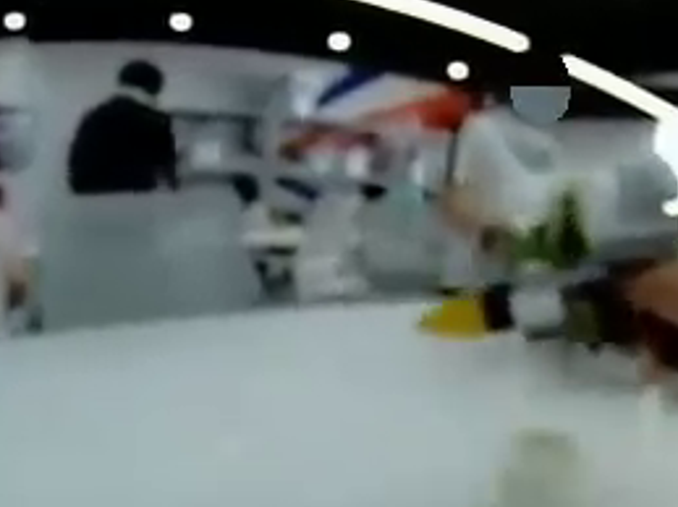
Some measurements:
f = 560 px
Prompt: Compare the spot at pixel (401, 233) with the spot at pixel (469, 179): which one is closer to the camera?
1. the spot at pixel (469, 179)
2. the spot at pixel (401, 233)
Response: 1. the spot at pixel (469, 179)

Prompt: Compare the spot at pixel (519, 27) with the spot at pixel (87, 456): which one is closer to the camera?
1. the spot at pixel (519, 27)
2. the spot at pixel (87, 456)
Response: 2. the spot at pixel (87, 456)

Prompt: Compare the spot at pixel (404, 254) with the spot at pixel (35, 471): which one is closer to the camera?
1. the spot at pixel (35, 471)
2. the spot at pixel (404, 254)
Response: 1. the spot at pixel (35, 471)

